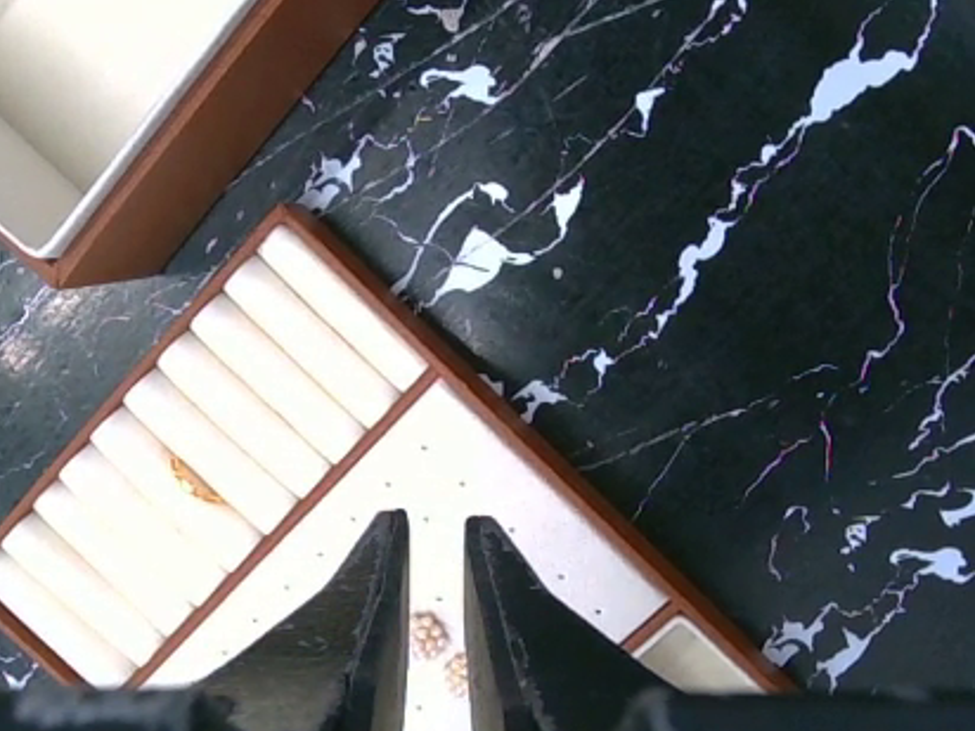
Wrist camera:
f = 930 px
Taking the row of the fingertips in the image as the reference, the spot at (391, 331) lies above it.
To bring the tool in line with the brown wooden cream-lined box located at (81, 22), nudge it left.
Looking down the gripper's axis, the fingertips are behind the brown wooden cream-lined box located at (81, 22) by 16.9cm.
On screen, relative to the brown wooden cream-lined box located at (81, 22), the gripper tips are lower.
